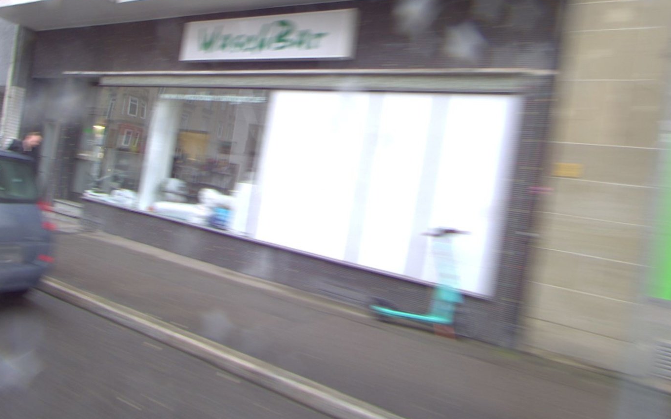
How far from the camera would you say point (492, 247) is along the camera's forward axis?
5871 mm

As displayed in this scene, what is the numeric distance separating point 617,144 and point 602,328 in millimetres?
1872

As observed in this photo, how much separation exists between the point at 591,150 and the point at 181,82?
6.65 meters

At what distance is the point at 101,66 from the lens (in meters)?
10.2

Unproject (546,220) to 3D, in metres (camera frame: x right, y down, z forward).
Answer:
(2.34, 0.11, 5.61)

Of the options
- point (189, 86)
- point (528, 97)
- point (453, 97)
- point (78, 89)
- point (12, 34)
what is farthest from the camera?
point (12, 34)

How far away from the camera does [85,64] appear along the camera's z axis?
10.6 meters

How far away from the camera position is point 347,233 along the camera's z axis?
6.78m

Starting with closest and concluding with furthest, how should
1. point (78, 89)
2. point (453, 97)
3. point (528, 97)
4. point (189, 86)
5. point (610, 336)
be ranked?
point (610, 336)
point (528, 97)
point (453, 97)
point (189, 86)
point (78, 89)

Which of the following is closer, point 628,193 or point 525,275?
point 628,193

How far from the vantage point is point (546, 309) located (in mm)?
5529

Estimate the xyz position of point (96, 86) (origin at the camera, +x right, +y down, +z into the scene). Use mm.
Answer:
(-5684, -2818, 10914)

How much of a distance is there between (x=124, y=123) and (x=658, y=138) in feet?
36.8

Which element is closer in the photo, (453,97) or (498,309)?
(498,309)

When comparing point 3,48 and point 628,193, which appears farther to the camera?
point 3,48

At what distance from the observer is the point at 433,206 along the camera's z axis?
6216 mm

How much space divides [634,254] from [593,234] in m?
0.40

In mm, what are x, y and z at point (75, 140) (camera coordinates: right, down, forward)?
(-6194, -1583, 10943)

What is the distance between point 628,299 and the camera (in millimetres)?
5209

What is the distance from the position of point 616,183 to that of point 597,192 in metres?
0.19

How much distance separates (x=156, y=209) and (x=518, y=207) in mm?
6214

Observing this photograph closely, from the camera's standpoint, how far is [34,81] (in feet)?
38.6

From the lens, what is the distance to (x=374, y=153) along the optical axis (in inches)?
262
